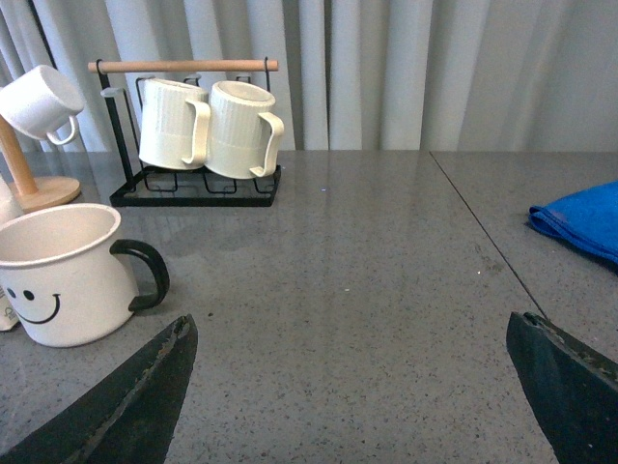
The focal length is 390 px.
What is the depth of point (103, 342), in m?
0.310
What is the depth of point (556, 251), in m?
0.422
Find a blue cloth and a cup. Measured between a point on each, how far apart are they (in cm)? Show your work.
Blue cloth: pixel (579, 222), depth ≈ 43.4 cm
Cup: pixel (63, 275), depth ≈ 26.9 cm
Gap across the image ≈ 48.4 cm
Depth gap = 43.4 - 26.9 = 16.5 cm
Total distance = √(gap across the image² + depth gap²) = √(48.4² + 16.5²) = 51.1 cm
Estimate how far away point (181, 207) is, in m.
0.531
